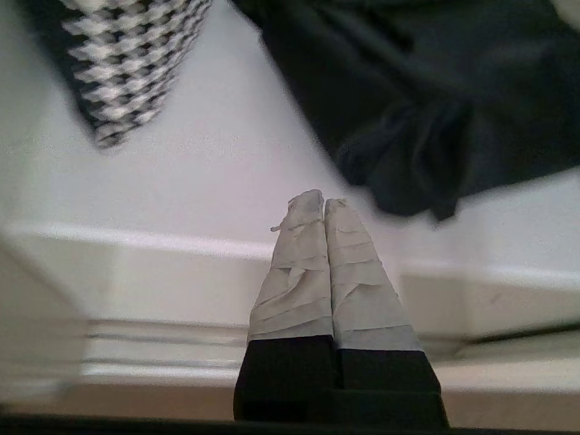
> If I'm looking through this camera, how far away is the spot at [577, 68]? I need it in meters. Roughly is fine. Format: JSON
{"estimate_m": 0.37}
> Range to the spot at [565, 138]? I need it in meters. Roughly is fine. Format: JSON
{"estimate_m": 0.35}
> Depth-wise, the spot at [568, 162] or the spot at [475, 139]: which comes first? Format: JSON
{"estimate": "spot at [475, 139]"}
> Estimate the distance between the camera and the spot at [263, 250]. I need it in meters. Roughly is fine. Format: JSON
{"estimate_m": 0.34}
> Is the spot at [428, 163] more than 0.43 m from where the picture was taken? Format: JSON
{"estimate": false}
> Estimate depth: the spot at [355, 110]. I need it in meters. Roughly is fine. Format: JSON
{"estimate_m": 0.32}
